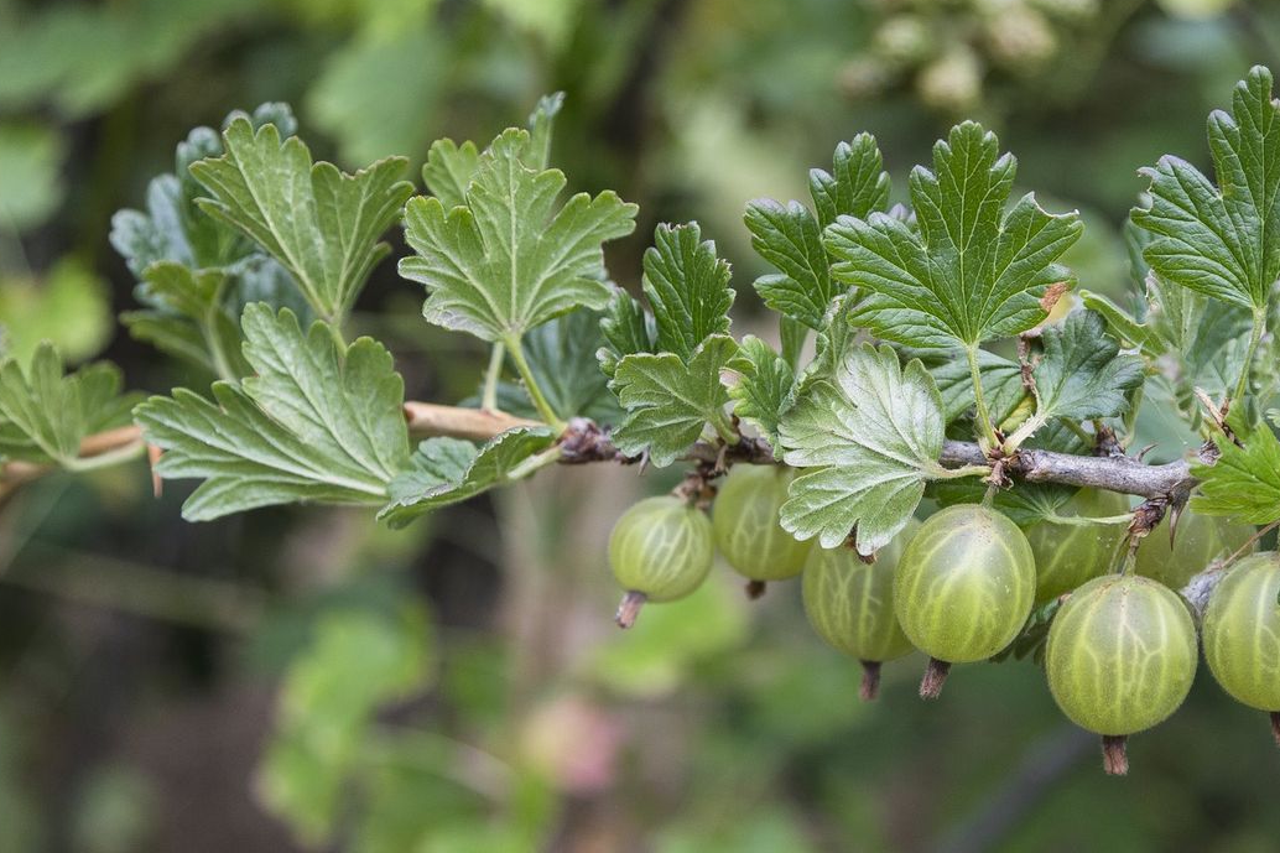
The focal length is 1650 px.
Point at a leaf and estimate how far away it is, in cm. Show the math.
Pixel: (287, 424)
Edge pixels: (147, 440), (401, 398)
Apparent size = sqrt((401 - 147)**2 + (440 - 398)**2) = 257 px
Physical size ~ 3.1 cm
Depth = focal length * physical size / apparent size = 1650 * 3.1 / 257 = 19.9 cm
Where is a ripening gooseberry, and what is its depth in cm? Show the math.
Pixel: (1120, 659)
Edge pixels: (1104, 768), (1134, 576)
Apparent size = sqrt((1134 - 1104)**2 + (768 - 576)**2) = 194 px
Physical size ~ 2.1 cm
Depth = focal length * physical size / apparent size = 1650 * 2.1 / 194 = 17.9 cm
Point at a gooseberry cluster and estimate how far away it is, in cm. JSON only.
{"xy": [1002, 592], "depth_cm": 18.0}
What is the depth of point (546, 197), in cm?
19.7
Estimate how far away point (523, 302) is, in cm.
20.3
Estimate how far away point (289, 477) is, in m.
0.204
